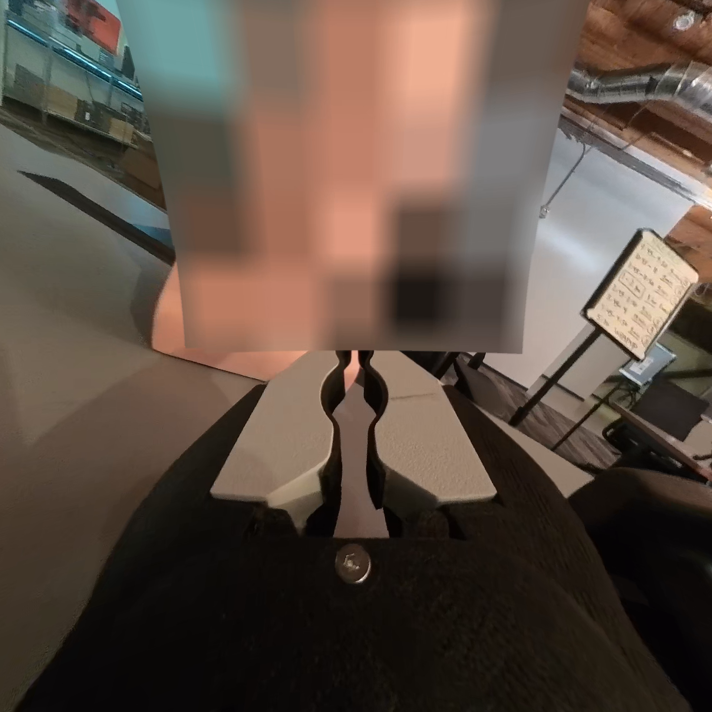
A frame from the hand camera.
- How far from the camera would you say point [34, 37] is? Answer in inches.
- ~127.5 inches
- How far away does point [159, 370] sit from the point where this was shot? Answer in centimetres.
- ~21.8 centimetres
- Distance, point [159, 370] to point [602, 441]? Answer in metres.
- ~5.685 metres
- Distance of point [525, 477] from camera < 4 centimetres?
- no
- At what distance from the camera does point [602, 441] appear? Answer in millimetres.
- ~4338 millimetres
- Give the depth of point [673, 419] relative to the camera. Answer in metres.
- ~2.351 metres
